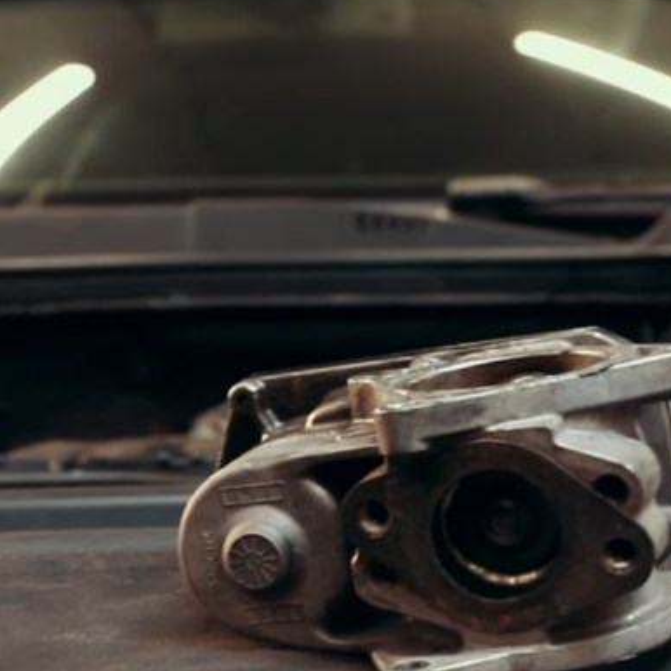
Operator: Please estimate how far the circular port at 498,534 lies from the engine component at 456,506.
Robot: 1.3 cm
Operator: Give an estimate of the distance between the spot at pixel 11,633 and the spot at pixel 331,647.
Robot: 9.1 cm
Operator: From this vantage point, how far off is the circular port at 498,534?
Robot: 65.5 cm
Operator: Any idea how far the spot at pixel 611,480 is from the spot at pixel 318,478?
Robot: 7.8 cm
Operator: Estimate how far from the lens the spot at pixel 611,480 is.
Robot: 64.3 cm
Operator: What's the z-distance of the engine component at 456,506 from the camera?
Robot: 65.3 cm
